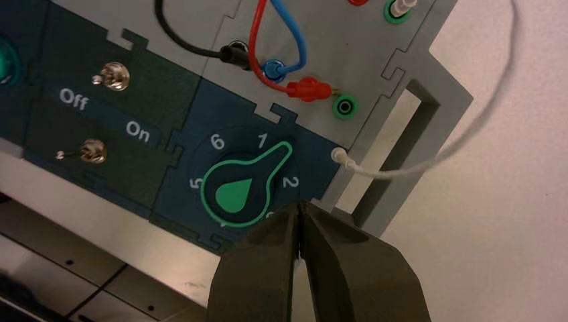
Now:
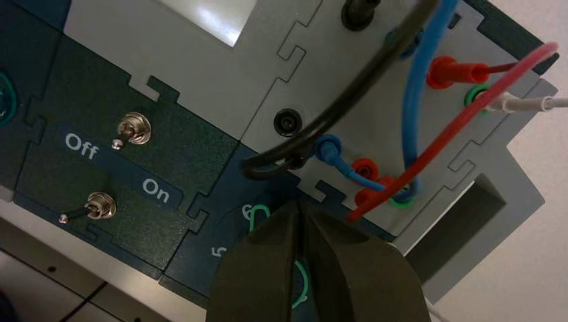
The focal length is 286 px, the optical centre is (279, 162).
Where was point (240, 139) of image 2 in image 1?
[201, 75]
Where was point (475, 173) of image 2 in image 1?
[406, 79]
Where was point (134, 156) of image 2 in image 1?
[117, 102]
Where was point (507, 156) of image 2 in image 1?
[431, 59]
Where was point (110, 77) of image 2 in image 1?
[92, 34]
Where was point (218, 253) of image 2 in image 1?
[196, 185]
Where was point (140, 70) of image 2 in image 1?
[115, 25]
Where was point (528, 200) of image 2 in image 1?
[458, 98]
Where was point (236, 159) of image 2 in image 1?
[200, 93]
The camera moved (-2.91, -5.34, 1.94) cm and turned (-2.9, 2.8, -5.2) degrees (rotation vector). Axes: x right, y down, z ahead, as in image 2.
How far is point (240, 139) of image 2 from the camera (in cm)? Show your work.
In image 1: (201, 75)
Lens distortion: small
With the camera's turn undone = (201, 75) rotated by (2.9, -2.8, 5.2) degrees = (193, 50)
Parallax in y = 50 - 139 = -89 px
Pixels from centre = 50 - 162 = -112 px
Depth = (focal length * move down - pixels from centre * move ahead) / parallax = (286 * (-5.34) - (-112) * 1.94) / (-89) = (-1527.24 - (-217.28)) / (-89) = -1309.96 / (-89) = 14.7 cm
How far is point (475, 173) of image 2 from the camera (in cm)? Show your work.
In image 1: (406, 79)
Lens distortion: small
With the camera's turn undone = (406, 79) rotated by (2.9, -2.8, 5.2) degrees = (399, 76)
Parallax in y = 76 - 173 = -97 px
Pixels from centre = 76 - 162 = -86 px
Depth = (focal length * move down - pixels from centre * move ahead) / parallax = (286 * (-5.34) - (-86) * 1.94) / (-97) = (-1527.24 - (-166.84)) / (-97) = -1360.4 / (-97) = 14.0 cm
